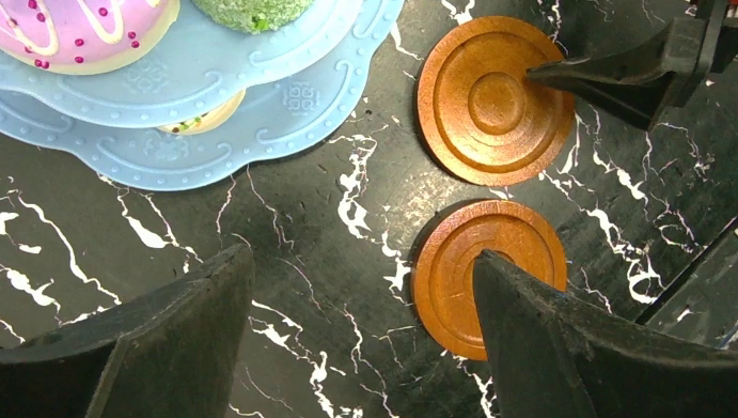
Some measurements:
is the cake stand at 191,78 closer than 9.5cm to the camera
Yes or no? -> No
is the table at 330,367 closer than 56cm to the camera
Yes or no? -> Yes
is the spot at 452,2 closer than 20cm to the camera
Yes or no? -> No
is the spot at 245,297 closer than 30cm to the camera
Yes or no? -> Yes
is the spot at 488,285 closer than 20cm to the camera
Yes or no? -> Yes
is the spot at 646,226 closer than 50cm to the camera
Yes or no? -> Yes
